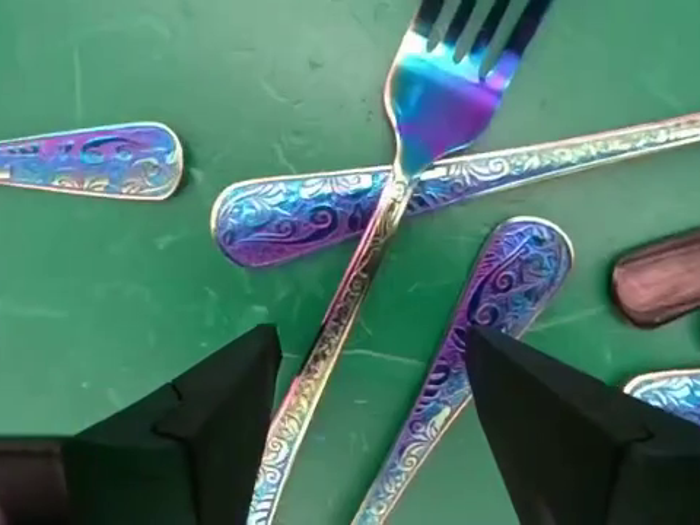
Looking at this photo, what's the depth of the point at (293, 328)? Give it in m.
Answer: 0.114m from the camera.
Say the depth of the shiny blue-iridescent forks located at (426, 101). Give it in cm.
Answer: 10.3cm or so.
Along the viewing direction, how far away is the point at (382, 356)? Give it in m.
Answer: Looks like 0.115m.
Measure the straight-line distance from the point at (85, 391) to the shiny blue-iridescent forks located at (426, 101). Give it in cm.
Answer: Straight line: 11.1cm.
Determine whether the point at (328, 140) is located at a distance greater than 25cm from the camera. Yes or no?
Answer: no
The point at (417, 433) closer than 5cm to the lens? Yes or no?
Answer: no
